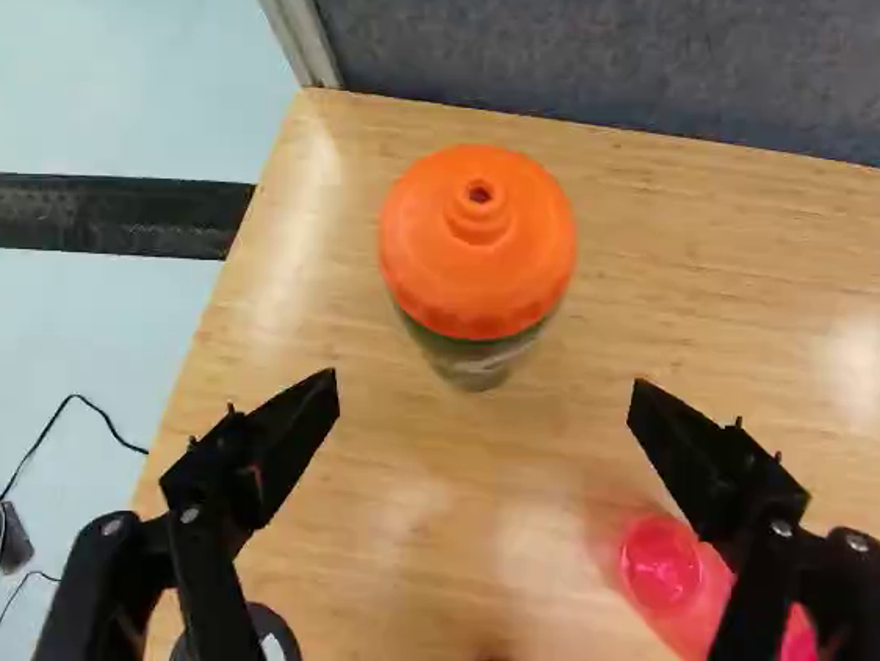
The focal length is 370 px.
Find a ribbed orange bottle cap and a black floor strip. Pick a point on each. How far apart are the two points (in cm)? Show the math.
Ribbed orange bottle cap: at (476, 234), depth ≈ 11.2 cm
Black floor strip: at (52, 213), depth ≈ 116.6 cm
Offset in the image plane ≈ 140.6 cm
Depth offset = 116.6 − 11.2 = 105.4 cm
Straight-line distance = √(offset in the image plane² + depth offset²) = √(140.6² + 105.4²) = 175.7 cm
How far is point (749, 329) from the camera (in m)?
0.328
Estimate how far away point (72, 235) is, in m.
1.143
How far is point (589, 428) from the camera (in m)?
0.298
